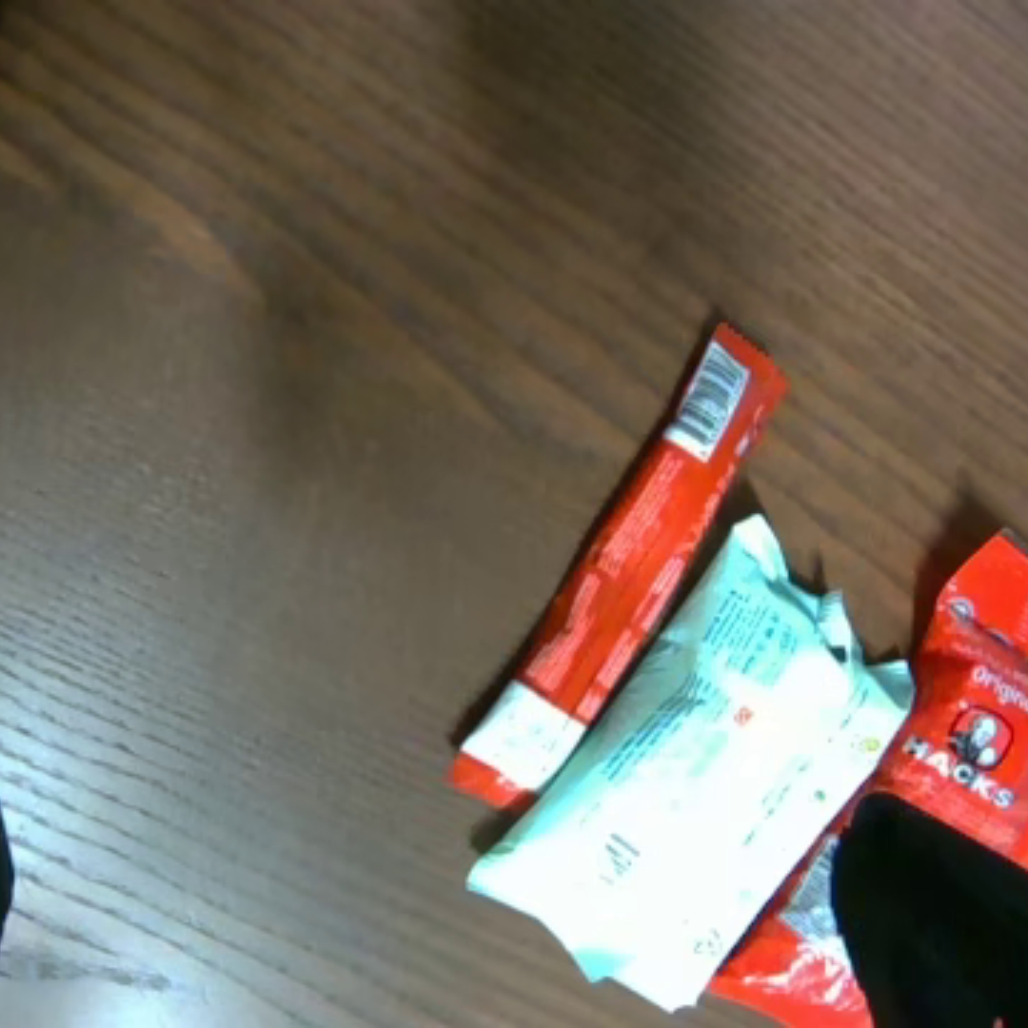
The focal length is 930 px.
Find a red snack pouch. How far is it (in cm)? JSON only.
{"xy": [621, 586], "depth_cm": 26.8}
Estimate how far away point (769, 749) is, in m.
0.26
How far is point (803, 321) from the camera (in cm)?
28.5
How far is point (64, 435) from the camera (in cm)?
24.7
